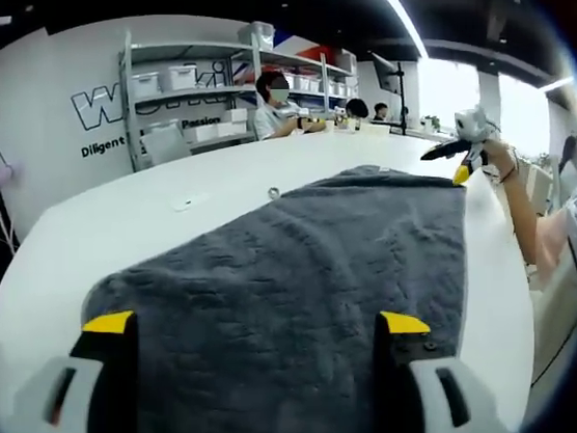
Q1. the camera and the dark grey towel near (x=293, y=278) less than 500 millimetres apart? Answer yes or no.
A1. yes

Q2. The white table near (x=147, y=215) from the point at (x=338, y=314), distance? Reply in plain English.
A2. I'd say 379 millimetres.

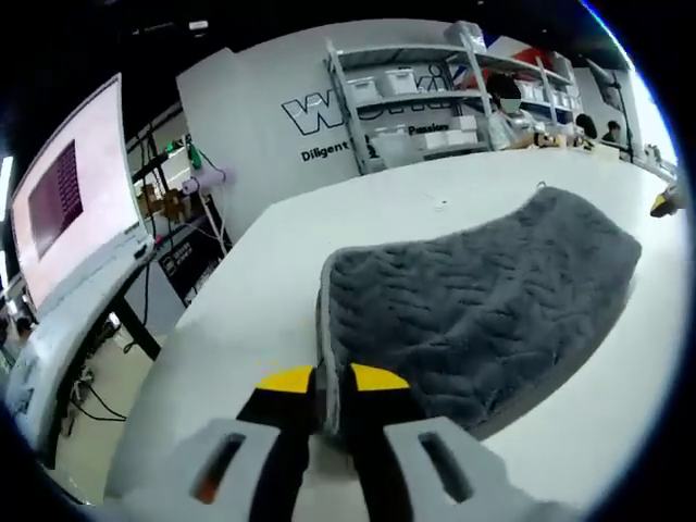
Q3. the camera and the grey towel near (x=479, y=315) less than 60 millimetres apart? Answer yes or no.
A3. no

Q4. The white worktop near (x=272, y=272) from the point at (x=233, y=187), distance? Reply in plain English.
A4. I'd say 2426 millimetres.

